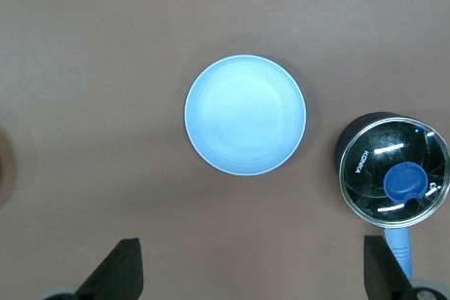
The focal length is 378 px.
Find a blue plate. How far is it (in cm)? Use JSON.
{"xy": [244, 114], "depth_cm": 63.8}
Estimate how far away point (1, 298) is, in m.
0.691
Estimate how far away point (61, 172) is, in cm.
66.1
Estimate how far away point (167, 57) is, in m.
0.635
